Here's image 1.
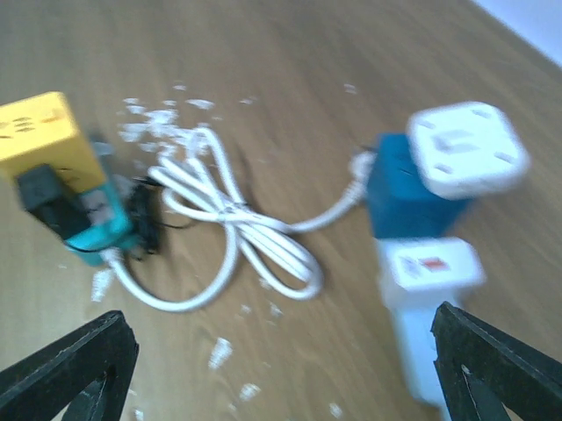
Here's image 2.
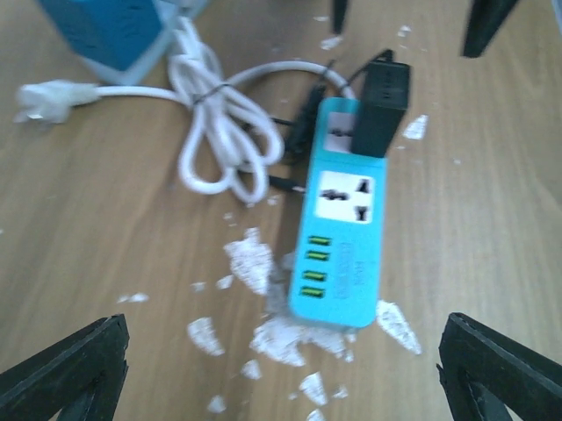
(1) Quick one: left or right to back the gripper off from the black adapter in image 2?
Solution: left
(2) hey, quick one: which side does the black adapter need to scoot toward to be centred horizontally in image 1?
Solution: right
